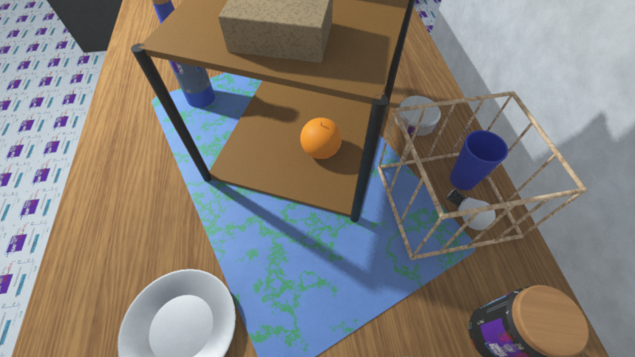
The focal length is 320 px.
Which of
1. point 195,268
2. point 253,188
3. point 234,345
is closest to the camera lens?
point 234,345

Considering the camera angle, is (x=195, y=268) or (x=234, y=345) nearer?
(x=234, y=345)

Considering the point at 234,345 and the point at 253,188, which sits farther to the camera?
the point at 253,188

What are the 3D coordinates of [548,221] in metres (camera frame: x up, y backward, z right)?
(-0.106, -0.794, 0.569)

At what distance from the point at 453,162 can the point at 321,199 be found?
26.8 cm

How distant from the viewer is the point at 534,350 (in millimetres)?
341

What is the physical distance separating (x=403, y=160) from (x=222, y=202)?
336mm

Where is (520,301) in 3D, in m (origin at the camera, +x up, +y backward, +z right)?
(-0.135, -0.352, 0.222)

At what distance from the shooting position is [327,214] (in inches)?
21.86

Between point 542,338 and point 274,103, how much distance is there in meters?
0.576

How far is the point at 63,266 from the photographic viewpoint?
510 millimetres

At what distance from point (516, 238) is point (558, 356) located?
0.231 metres

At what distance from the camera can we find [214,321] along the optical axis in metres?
0.461

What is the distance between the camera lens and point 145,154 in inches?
24.65

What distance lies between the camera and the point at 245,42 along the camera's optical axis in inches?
13.56

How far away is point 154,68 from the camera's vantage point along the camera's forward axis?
385 mm

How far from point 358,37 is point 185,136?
0.937 ft

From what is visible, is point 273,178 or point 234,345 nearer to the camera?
point 234,345

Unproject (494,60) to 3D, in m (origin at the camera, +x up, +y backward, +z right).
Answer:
(0.337, -0.915, 0.503)

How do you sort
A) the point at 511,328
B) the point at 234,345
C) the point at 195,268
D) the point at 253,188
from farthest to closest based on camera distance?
the point at 253,188 → the point at 195,268 → the point at 234,345 → the point at 511,328

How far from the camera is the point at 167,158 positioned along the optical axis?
2.039 feet

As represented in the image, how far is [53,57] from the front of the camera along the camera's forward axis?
1.797m

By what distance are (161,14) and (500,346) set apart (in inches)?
26.84
